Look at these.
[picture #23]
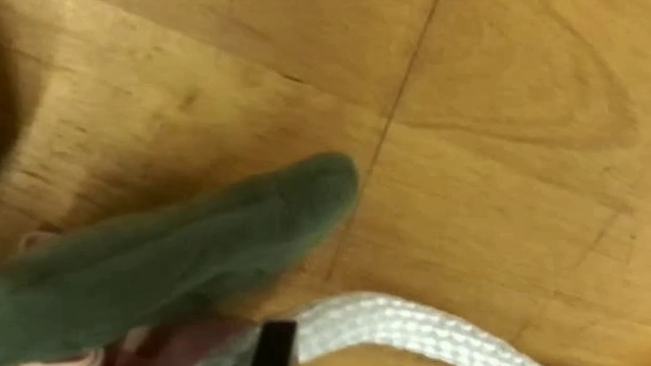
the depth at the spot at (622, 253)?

About 8.9 inches.

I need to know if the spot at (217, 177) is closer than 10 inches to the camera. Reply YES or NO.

YES.

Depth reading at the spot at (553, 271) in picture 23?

About 8.7 inches.

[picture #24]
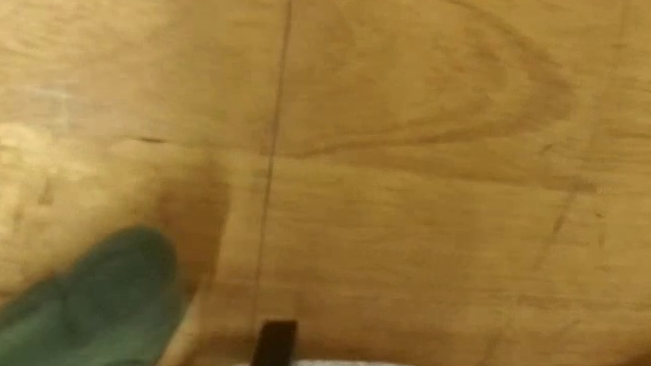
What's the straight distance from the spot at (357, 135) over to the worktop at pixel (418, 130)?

About 0.6 inches.

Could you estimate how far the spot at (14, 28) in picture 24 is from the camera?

About 6.7 inches.

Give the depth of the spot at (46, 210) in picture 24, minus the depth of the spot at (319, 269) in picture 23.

-1.1 inches.

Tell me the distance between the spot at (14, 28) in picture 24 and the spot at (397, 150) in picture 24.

About 3.6 inches.

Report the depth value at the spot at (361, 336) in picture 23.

About 7.9 inches.

